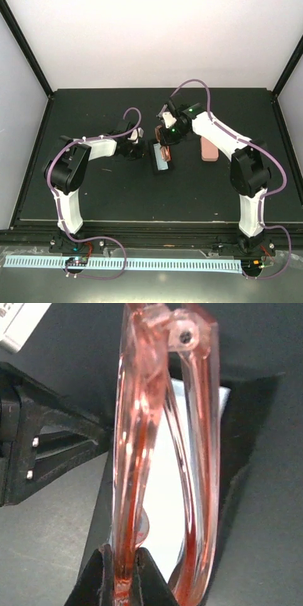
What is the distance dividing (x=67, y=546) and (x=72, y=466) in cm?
8.3

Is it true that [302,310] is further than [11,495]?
Yes

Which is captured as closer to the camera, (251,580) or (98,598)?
(98,598)

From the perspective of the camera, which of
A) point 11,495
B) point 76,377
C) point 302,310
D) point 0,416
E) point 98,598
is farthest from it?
point 76,377

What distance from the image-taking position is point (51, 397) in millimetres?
172

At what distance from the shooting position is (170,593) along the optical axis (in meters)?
0.065

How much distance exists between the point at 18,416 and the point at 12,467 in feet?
0.097

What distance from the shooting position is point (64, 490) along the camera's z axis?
23.6 centimetres

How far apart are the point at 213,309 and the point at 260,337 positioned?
1.37 inches

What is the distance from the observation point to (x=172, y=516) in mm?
215

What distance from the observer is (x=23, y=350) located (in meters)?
0.236

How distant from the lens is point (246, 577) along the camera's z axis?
0.682 feet

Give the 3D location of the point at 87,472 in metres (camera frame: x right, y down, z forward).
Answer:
(-0.049, 0.013, 0.230)

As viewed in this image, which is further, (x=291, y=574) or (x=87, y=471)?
(x=87, y=471)

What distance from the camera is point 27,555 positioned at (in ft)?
0.821

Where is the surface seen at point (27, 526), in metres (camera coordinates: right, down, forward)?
(-0.106, 0.061, 0.248)

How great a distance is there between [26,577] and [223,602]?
0.162 m

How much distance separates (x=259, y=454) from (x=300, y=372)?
0.053 metres

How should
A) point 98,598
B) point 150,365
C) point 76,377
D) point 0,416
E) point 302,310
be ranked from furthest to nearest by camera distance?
1. point 76,377
2. point 302,310
3. point 0,416
4. point 150,365
5. point 98,598

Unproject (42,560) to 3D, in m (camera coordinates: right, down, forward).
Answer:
(-0.091, 0.089, 0.246)

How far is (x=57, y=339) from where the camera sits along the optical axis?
22.8 cm

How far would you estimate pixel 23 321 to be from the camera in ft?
0.423
